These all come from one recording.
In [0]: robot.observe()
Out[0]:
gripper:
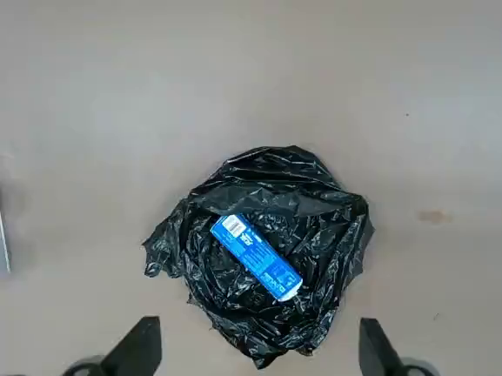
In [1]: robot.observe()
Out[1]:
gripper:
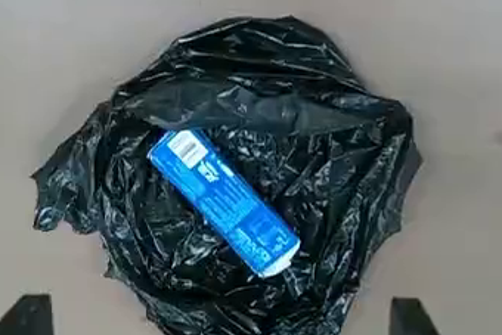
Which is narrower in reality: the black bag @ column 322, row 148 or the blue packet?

blue packet

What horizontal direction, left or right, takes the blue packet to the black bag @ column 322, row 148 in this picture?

right

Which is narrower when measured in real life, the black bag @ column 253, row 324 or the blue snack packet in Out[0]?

blue snack packet

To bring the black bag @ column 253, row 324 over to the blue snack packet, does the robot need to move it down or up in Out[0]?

up

